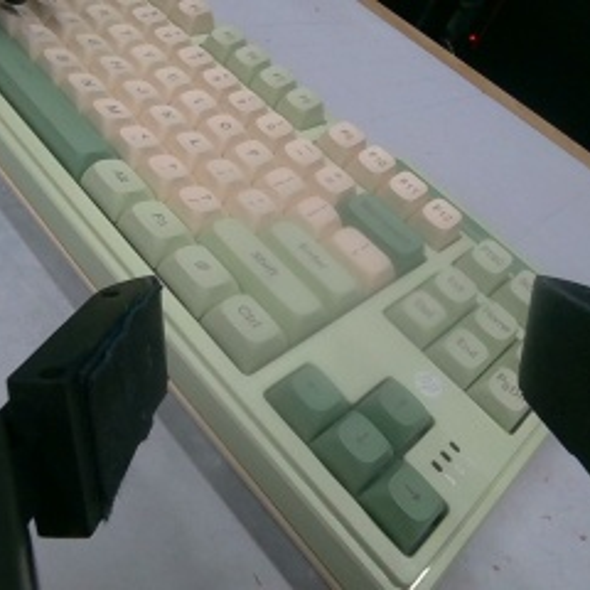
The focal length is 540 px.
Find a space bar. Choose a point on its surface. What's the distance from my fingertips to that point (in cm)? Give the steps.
Where the fingertips would meet: at (343, 326), depth ≈ 11.2 cm
Space bar: at (72, 141), depth ≈ 18.8 cm
Forward = object depth − fingertip depth = 18.8 − 11.2 = 7.6 cm
Right of the fingertips ≈ -9.0 cm
Down from the fingertips ≈ -6.1 cm
Total distance = √(forward² + right² + down²) = √(7.6² + (-9.0)² + (-6.1)²) = 13.3 cm
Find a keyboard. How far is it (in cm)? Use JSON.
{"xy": [185, 165], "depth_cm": 20.5}
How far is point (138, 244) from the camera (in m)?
0.17
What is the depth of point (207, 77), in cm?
23.9
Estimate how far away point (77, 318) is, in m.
0.08
